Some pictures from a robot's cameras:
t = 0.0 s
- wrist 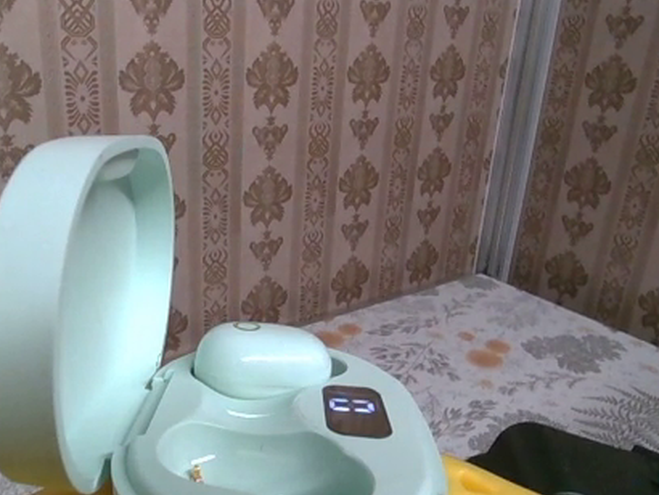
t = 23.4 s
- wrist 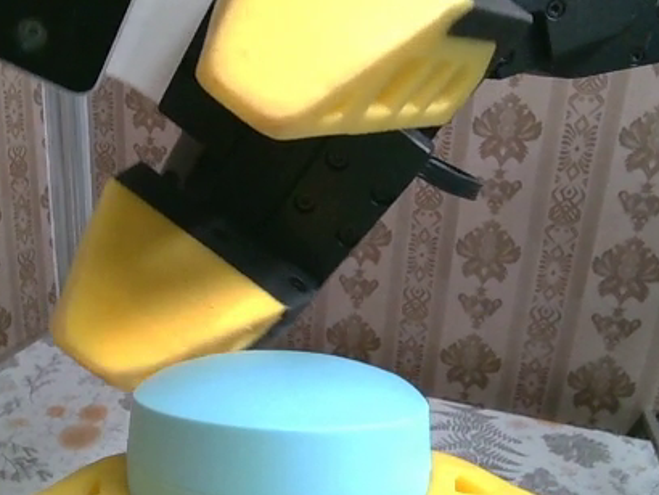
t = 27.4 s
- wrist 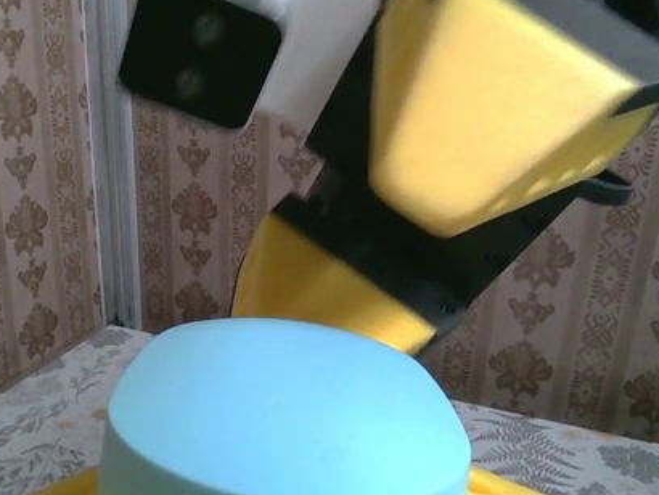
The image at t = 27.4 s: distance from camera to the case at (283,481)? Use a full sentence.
The photo places the case at (283,481) at a depth of 0.050 m.
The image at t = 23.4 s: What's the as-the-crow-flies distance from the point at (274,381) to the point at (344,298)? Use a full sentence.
The direct distance between the point at (274,381) and the point at (344,298) works out to 0.694 m.
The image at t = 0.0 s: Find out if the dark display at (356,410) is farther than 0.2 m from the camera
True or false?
false
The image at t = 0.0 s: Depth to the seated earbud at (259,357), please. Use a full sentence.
The seated earbud at (259,357) appears at a camera distance of 0.090 m.
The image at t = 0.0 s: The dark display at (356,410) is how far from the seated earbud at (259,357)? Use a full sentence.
The Euclidean distance from the seated earbud at (259,357) to the dark display at (356,410) measures 0.016 m.
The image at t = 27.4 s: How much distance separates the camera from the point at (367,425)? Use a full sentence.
The z-distance from the camera to the point at (367,425) is 0.059 m.
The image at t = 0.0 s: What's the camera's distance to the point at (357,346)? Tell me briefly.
The point at (357,346) sits 0.739 m from the camera.
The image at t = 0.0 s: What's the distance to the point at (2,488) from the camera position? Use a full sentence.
The point at (2,488) has a depth from the camera of 0.468 m.
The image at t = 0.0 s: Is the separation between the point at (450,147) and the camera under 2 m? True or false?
true
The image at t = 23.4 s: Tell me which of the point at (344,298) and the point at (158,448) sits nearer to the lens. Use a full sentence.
Between the point at (344,298) and the point at (158,448), the one that comes first in depth is the point at (158,448).
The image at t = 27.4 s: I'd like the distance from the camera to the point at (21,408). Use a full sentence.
The range from the camera to the point at (21,408) is 0.620 m.
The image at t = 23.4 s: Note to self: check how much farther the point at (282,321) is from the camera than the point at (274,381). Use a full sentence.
Measured from the camera, the point at (282,321) sits behind the point at (274,381) by 0.086 m.
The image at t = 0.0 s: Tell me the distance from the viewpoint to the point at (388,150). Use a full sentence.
The photo places the point at (388,150) at a depth of 0.836 m.
